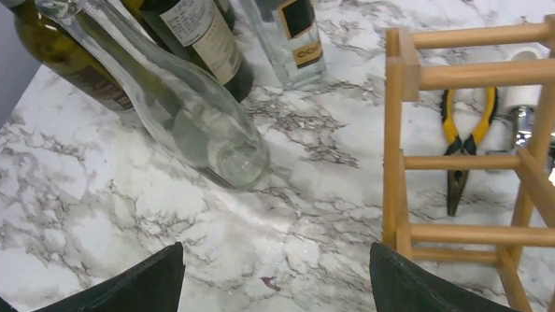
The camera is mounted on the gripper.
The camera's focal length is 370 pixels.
<question>A curtain drawn across the picture starting from the right side would cover which first, the wine bottle @ column 176, row 9 or the dark bottle @ column 42, row 37?</question>
<answer>The wine bottle</answer>
<question>Suppose a grasp at the current spot misses the wine bottle @ column 176, row 9. Seen from the camera, which side of the wine bottle @ column 176, row 9 did the empty grasp land on, right or left?</question>
<answer>Right</answer>
<question>To keep clear of the dark bottle @ column 42, row 37, which way should the gripper head, left or right, from the camera's view?</question>
<answer>Right</answer>
